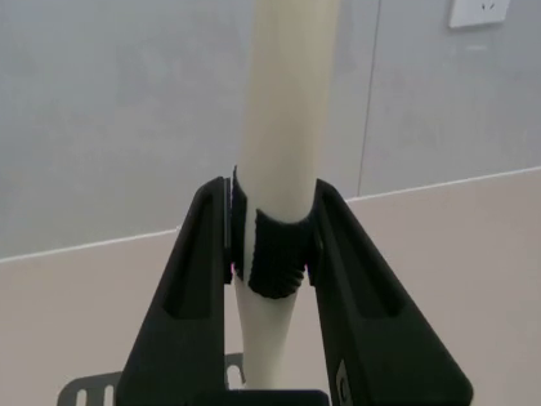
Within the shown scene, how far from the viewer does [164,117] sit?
56.3 centimetres

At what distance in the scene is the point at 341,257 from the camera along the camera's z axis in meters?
0.094

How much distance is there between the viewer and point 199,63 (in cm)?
54.2

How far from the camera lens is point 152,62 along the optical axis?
0.524 m

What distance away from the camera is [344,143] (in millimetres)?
667

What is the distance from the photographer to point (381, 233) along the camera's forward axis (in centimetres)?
66.6

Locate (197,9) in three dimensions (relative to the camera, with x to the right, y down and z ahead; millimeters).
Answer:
(-89, -233, 510)

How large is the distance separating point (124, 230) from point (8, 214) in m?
0.161

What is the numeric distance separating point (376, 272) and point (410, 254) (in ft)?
1.901

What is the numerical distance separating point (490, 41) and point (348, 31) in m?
0.230

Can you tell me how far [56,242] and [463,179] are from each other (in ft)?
2.270

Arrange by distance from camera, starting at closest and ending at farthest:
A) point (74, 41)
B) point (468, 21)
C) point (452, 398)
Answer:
point (452, 398)
point (74, 41)
point (468, 21)

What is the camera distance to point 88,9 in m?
0.476

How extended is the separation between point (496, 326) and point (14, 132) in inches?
25.57

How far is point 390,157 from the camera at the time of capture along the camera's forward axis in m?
0.708

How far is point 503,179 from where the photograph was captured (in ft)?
2.577

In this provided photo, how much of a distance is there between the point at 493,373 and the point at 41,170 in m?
0.608

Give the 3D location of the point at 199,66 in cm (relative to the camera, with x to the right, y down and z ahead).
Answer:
(-9.3, -17.6, 54.4)

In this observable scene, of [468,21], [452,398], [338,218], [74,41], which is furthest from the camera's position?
[468,21]

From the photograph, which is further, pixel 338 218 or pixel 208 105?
pixel 208 105

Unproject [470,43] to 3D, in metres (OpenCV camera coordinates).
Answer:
(0.289, -0.232, 0.642)
